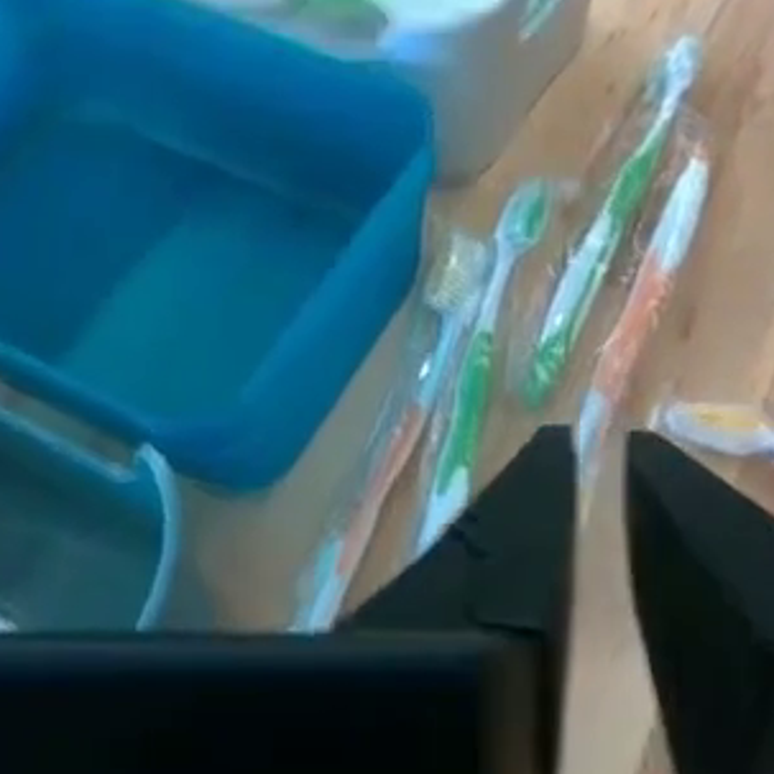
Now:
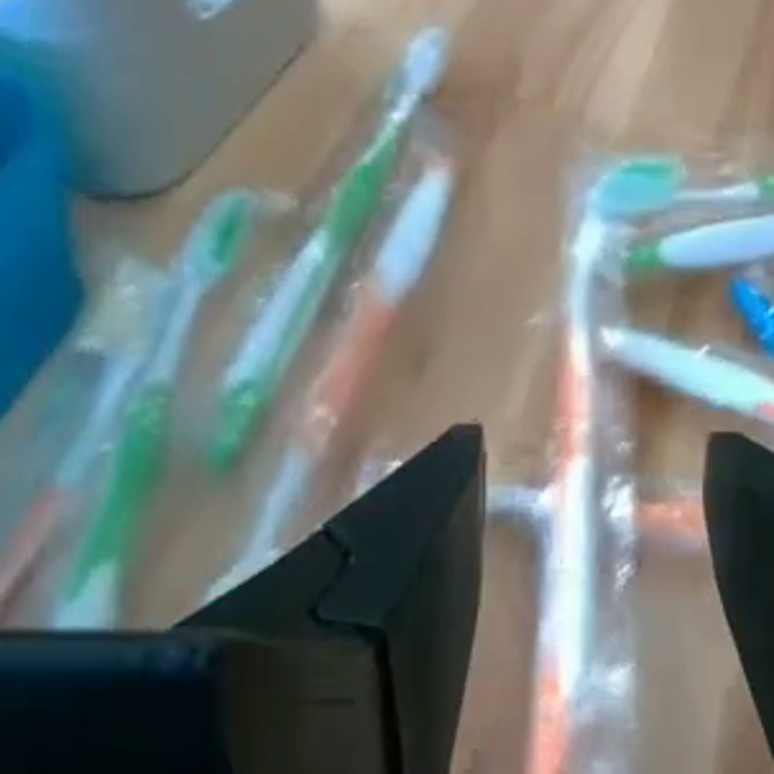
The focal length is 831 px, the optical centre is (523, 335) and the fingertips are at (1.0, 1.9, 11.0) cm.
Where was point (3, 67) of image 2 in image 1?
[405, 91]
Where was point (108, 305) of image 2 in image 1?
[444, 270]
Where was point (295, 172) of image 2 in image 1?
[576, 161]
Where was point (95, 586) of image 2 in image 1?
[457, 484]
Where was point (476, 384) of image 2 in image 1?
[734, 345]
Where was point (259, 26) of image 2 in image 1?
[551, 41]
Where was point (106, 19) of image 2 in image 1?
[468, 46]
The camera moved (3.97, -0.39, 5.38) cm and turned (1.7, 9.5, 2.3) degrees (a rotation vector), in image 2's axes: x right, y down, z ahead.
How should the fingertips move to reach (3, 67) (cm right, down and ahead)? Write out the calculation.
Same point in image 1: (405, 91)
Lens distortion: small
Corrected for the turn = (405, 91) rotated by (-1.7, -9.5, -2.3) degrees = (252, 116)
Disparity in x = 252 - 3 = 249 px
Pixels from centre = 252 - 523 = -271 px
Depth = (focal length × move right - pixels from centre × move ahead) / disparity = (831 × 3.97 - (-271) × 5.38) / 249 = (3299.07 - (-1457.98)) / 249 = 4757.05 / 249 = 19.1 cm
Right of the camera ≈ -12.1 cm
Down from the camera ≈ -6.3 cm
From the fingertips = (right, down, depth) - fingertips = (-12.1, -6.3, 19.1) - (1.0, 1.9, 11.0) = (-13.1, -8.2, 8.1) cm
Would the fingertips close on that exact spot? no
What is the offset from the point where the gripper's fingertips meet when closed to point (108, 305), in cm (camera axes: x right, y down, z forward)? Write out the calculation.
Same point in image 1: (444, 270)
Lens distortion: small
Corrected for the turn = (444, 270) rotated by (-1.7, -9.5, -2.3) degrees = (300, 299)
Disparity in x = 300 - 108 = 192 px
Pixels from centre = 300 - 523 = -223 px
Depth = (focal length × move right - pixels from centre × move ahead) / disparity = (831 × 3.97 - (-223) × 5.38) / 192 = (3299.07 - (-1199.74)) / 192 = 4498.81 / 192 = 23.4 cm
Right of the camera = (x - centre x) × depth / focal length = (108 - 523) × 23.4 / 831 = -11.7 cm
Down from the camera = (y - centre y) × depth / focal length = (305 - 335) × 23.4 / 831 = -0.8 cm
From the fingertips = (right, down, depth) - fingertips = (-11.7, -0.8, 23.4) - (1.0, 1.9, 11.0) = (-12.7, -2.7, 12.4) cm
Would the fingertips close on that exact spot? no
